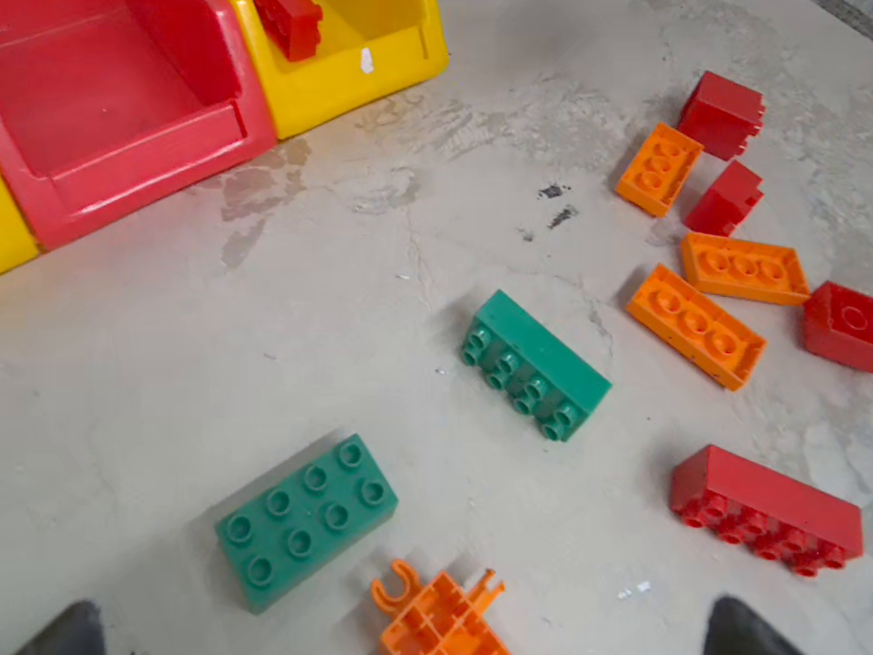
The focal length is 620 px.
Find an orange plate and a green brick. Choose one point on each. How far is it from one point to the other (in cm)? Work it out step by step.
Orange plate: at (751, 271), depth ≈ 34.2 cm
Green brick: at (336, 500), depth ≈ 23.8 cm
Gap across the image ≈ 23.5 cm
Depth gap = 34.2 - 23.8 = 10.4 cm
Distance = sqrt(gap across the image^2 + depth gap^2) = sqrt(23.5^2 + 10.4^2) = 25.7 cm
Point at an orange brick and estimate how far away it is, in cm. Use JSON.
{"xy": [708, 335], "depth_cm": 31.5}
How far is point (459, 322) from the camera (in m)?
0.31
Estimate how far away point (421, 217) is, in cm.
34.5
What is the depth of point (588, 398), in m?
0.26
